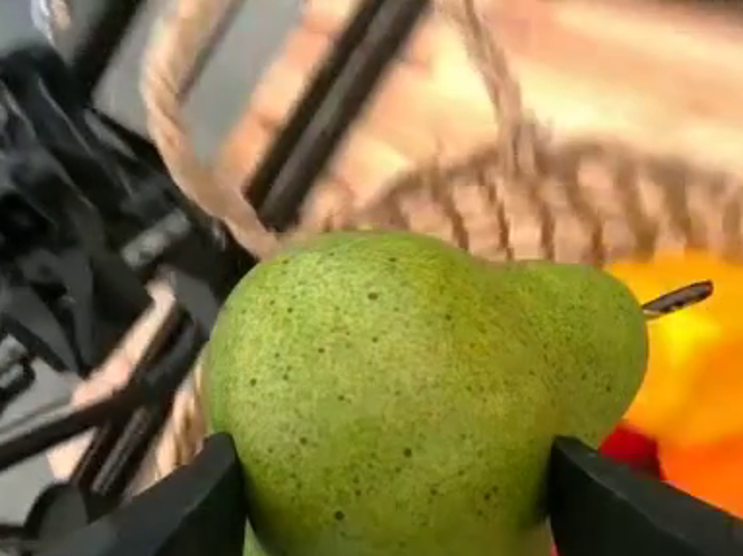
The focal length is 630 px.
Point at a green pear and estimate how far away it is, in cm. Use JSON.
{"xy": [408, 427], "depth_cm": 9.4}
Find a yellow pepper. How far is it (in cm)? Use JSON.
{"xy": [728, 349], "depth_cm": 23.3}
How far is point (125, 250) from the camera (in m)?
0.386
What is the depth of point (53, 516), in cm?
58.6
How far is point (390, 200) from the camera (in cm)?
28.6
